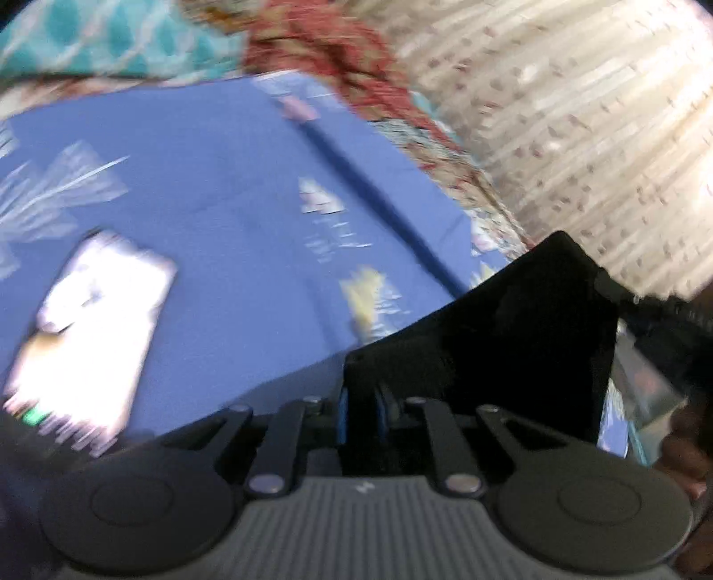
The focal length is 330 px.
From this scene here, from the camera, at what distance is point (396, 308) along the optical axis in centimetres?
40.6

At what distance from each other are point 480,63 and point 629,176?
0.78 meters

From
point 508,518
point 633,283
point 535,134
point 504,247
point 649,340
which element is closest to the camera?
point 508,518

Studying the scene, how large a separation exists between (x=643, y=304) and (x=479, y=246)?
46.6 cm

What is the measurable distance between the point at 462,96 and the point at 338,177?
2.880ft

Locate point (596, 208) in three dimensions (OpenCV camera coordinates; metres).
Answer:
(0.984, -0.421, 1.119)

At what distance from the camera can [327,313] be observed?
29.5 cm

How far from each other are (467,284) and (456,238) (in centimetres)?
9.4

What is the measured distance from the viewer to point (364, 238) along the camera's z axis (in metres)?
0.46

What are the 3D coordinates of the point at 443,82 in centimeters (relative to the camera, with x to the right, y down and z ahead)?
(29.8, -85.0, 102.6)

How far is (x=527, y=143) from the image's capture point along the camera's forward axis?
107.1 centimetres

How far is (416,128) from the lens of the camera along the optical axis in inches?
27.48

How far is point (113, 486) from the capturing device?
0.05 m

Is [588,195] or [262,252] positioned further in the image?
[588,195]

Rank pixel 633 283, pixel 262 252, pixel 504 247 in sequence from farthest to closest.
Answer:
pixel 633 283 > pixel 504 247 > pixel 262 252

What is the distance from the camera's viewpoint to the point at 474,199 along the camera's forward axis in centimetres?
70.4

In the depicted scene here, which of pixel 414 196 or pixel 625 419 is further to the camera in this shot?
pixel 625 419

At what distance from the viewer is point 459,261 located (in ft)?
1.94

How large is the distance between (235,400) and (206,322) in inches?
2.23

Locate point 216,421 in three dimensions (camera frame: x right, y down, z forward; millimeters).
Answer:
(-41, 32, 83)

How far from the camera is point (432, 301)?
0.51 m

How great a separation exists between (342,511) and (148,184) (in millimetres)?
283

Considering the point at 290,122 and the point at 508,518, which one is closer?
the point at 508,518
